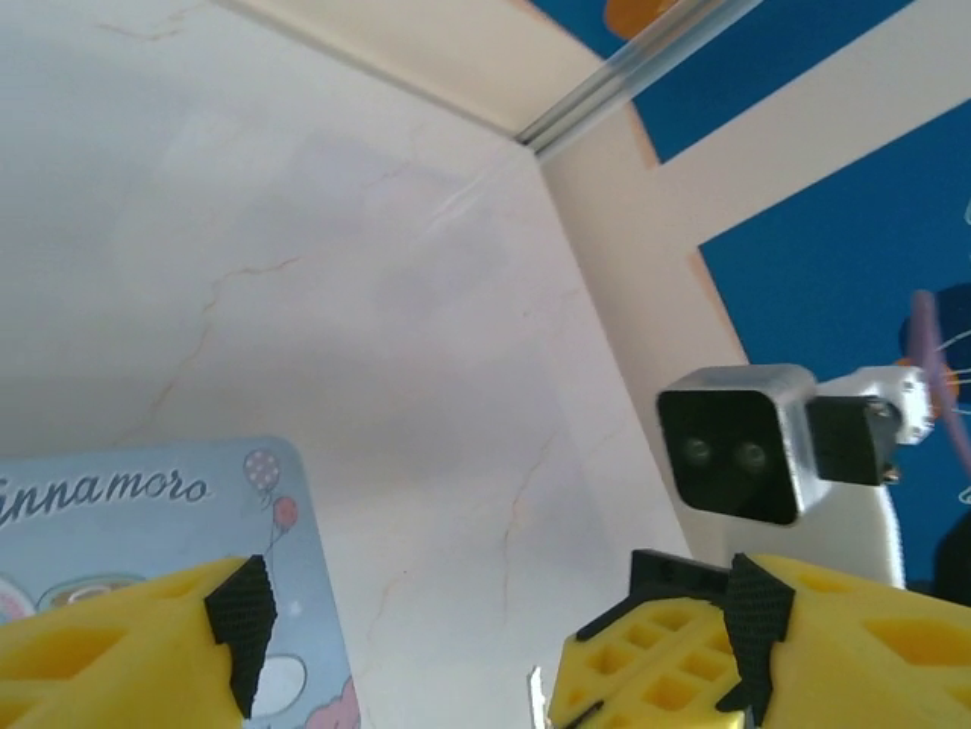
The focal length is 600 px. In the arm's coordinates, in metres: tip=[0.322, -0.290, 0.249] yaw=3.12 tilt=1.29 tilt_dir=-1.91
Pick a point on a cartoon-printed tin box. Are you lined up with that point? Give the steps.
Cartoon-printed tin box: pixel (93, 523)
Spot straight below the gripper: (41, 728)
Error right in the picture ≈ -0.027 m, ignoring height (the point only appears right of the landing spot because of the viewpoint)
Error up in the picture ≈ 0.046 m
Picture right, in the arm's axes = (cos(yaw), sin(yaw)) = (cos(3.12), sin(3.12)) = (-1.000, 0.022)
Picture up, in the arm's axes = (-sin(yaw), cos(yaw)) = (-0.022, -1.000)
Move = error right · picture right + error up · picture up = -0.027 · (-1.000, 0.022) + 0.046 · (-0.022, -1.000) = (0.026, -0.047) m
Goal = tip + move = (0.322, -0.290) + (0.026, -0.047) = (0.348, -0.337) m
Length of the move = √(0.026² + (-0.047)²) = 0.054 m
Lined up (within 0.02 m)? 0.054 ≥ 0.02, so no
